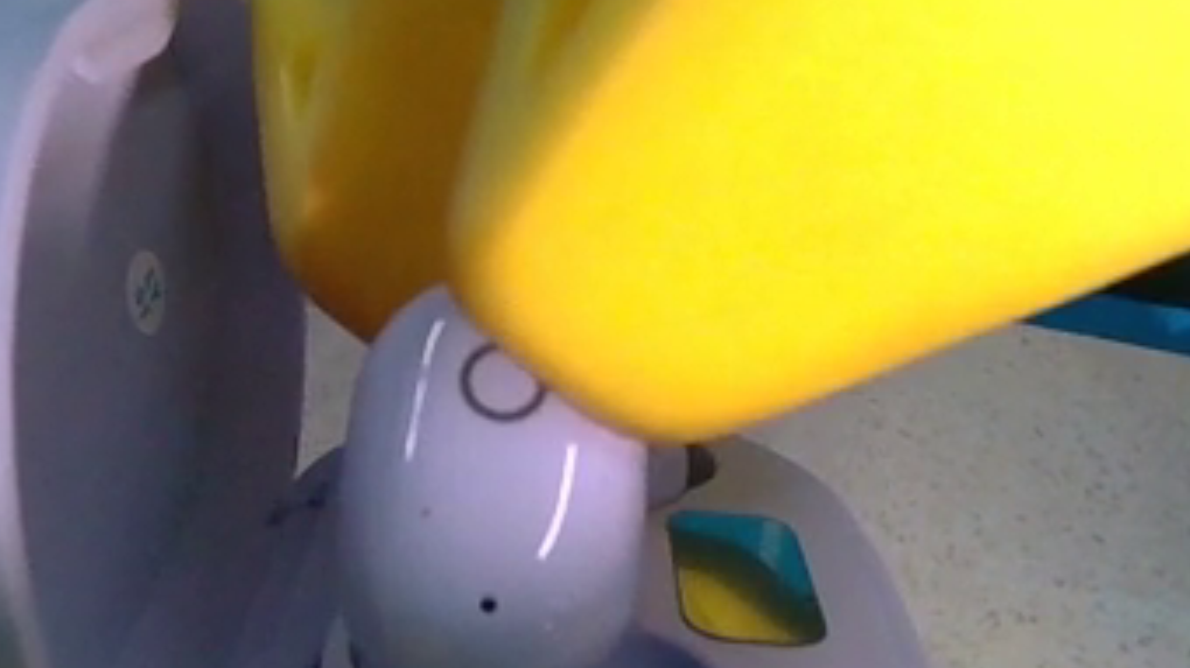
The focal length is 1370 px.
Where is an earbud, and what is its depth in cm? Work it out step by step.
Pixel: (484, 498)
Endpoints: (336, 516), (637, 562)
Span in pixels = √((637 − 336)² + (562 − 516)²) = 304 px
Physical span ≈ 1.5 cm
Distance = focal length × physical span ÷ span in pixels = 1370 × 1.5 ÷ 304 = 6.8 cm
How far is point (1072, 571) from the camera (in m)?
0.48
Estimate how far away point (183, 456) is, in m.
0.09
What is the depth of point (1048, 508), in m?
0.52
